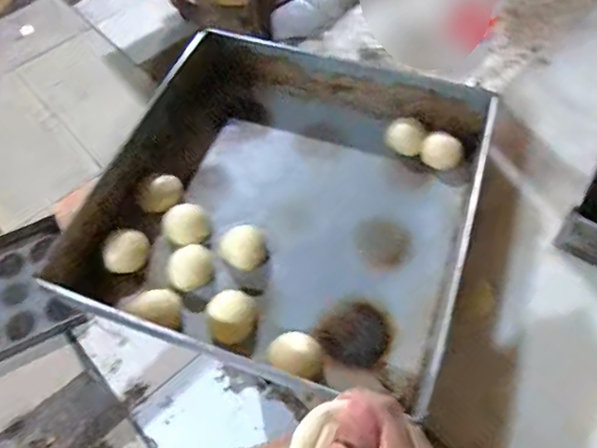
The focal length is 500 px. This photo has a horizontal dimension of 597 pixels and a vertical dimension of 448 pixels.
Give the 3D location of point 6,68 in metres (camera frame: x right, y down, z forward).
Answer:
(-1.376, -0.732, 2.371)

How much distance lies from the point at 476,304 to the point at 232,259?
279mm

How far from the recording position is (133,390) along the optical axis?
1.453 meters

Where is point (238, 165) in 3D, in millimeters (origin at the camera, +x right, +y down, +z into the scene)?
(-81, -78, 675)

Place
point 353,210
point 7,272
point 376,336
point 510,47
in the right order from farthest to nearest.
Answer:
point 7,272 → point 510,47 → point 353,210 → point 376,336

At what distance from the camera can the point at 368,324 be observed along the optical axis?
1.834 ft

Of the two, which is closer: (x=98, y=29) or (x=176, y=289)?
(x=176, y=289)

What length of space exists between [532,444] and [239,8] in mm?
1896

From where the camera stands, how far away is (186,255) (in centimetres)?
58.5

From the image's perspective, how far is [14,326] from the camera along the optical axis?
5.260ft

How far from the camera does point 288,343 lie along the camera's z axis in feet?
1.755

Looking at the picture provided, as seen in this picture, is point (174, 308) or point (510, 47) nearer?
point (174, 308)

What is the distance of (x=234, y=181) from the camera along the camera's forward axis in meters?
0.663

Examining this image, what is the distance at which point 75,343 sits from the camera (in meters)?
1.511

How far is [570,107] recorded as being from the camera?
0.726m

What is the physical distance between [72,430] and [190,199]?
1085 millimetres

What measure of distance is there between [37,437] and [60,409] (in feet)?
0.291

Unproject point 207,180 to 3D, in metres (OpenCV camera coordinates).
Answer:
(-0.120, -0.058, 0.667)

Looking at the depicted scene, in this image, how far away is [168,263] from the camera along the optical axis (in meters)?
0.579

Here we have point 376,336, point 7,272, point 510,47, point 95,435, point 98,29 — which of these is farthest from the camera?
point 98,29

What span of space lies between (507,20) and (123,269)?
0.705m

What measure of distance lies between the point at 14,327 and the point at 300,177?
53.88 inches

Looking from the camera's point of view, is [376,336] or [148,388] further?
[148,388]
